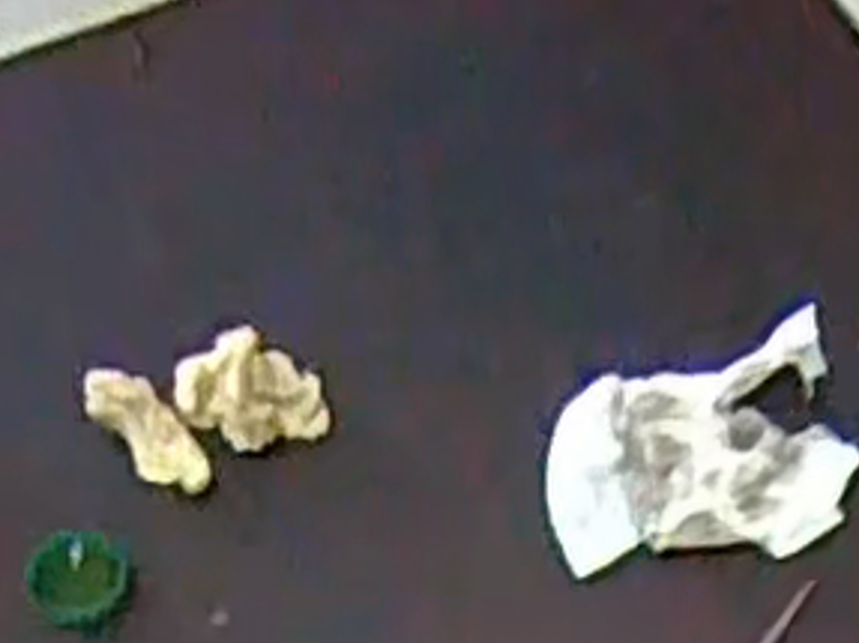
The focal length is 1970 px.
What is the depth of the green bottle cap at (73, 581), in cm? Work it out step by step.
Edge pixels: (25, 581), (134, 581)
Real span ≈ 3.5 cm
Span in the image = 134 − 25 = 109 px
Distance = focal length × real span / span in the image = 1970 × 3.5 / 109 = 63.3 cm
